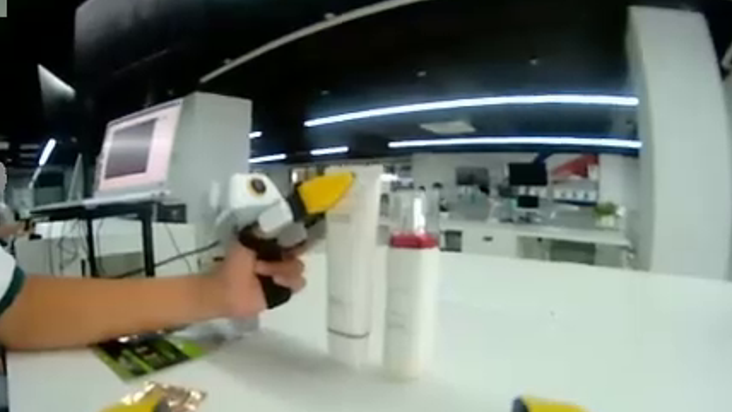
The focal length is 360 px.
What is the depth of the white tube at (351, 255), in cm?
33.4
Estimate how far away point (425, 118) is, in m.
5.054
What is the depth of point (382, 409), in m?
0.256
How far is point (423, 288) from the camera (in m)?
0.293
